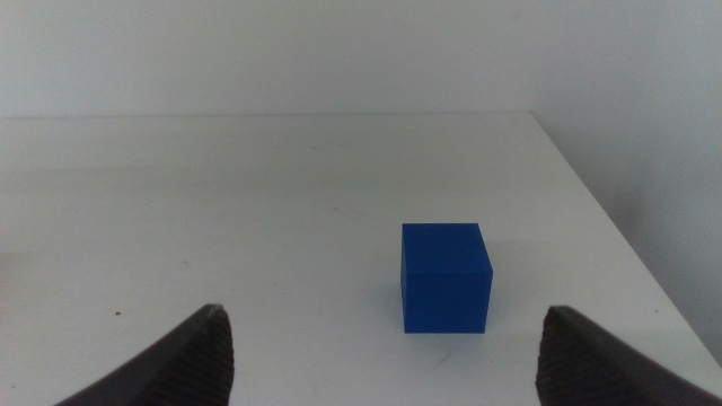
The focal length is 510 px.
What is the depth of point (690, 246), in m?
0.53
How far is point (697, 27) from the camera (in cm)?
51.5
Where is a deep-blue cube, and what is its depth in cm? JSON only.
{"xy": [447, 272], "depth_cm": 29.4}
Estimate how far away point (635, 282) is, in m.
0.36
